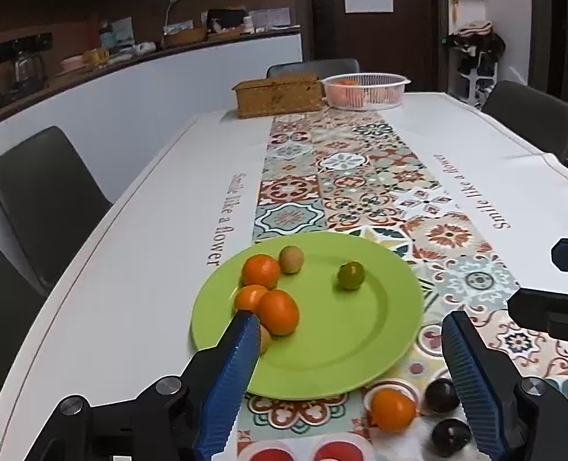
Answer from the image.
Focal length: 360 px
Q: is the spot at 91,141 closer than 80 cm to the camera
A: nope
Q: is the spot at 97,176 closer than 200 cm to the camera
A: yep
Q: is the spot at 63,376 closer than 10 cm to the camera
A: nope
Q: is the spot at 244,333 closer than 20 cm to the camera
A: yep
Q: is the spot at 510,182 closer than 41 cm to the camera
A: nope
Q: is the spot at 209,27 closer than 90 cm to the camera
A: nope
